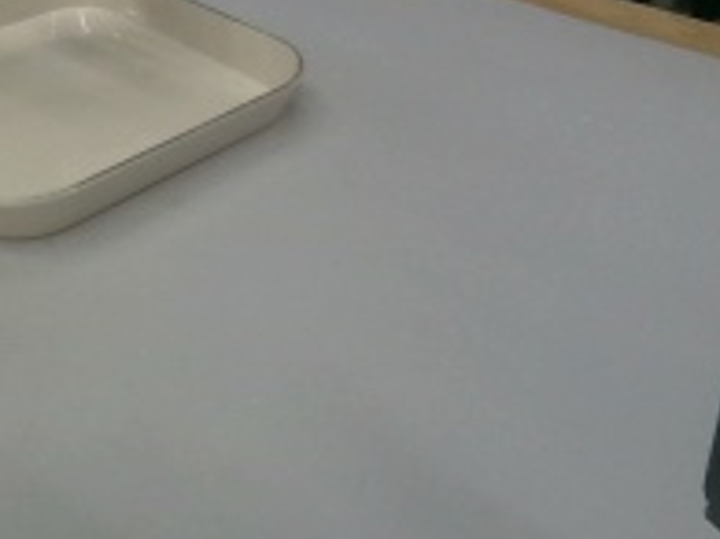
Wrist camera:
<question>I'd like the distance from the camera to pixel [710, 94].
1) 36.8 centimetres
2) 23.8 centimetres</question>
<answer>1) 36.8 centimetres</answer>
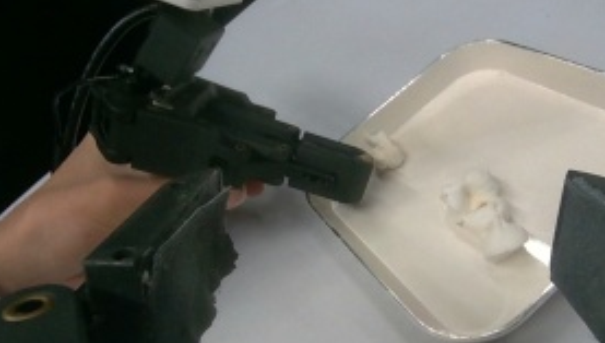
<question>I'd like the distance from the camera to pixel [125, 254].
1) 7.0 centimetres
2) 12.3 centimetres</question>
<answer>1) 7.0 centimetres</answer>
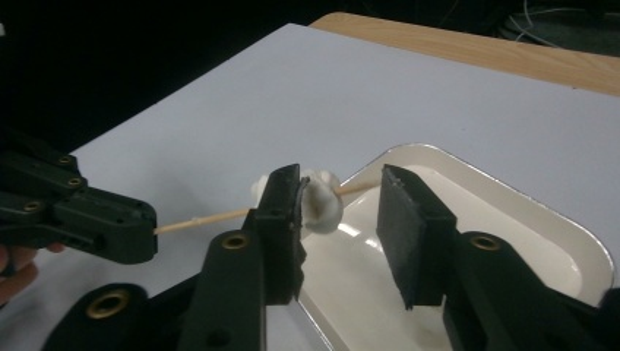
<question>I'd like the distance from the camera to pixel [122, 233].
1) 50.1 centimetres
2) 25.4 centimetres
3) 12.9 centimetres</question>
<answer>3) 12.9 centimetres</answer>
